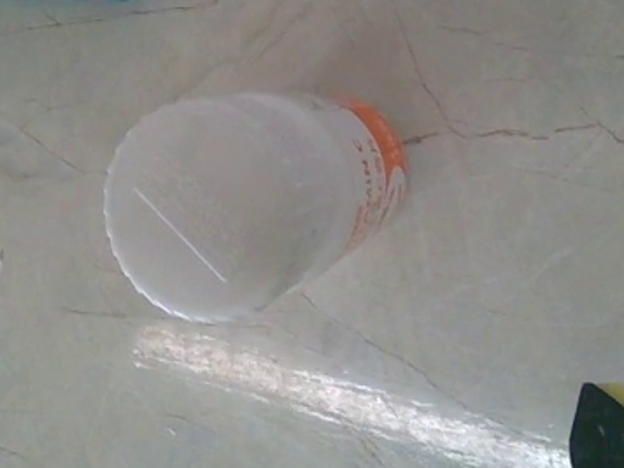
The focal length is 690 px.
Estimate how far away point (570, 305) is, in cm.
17.6
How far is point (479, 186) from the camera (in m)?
0.183
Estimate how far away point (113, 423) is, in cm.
23.7
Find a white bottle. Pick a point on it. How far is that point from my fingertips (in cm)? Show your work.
Where the fingertips would meet: at (274, 419), depth ≈ 9.3 cm
White bottle: at (244, 202), depth ≈ 11.9 cm
Ahead = object depth − fingertip depth = 11.9 − 9.3 = 2.6 cm
Right of the fingertips ≈ -0.5 cm
Down from the fingertips ≈ -2.8 cm
Distance = √(ahead² + right² + down²) = √(2.6² + (-0.5)² + (-2.8)²) = 3.9 cm
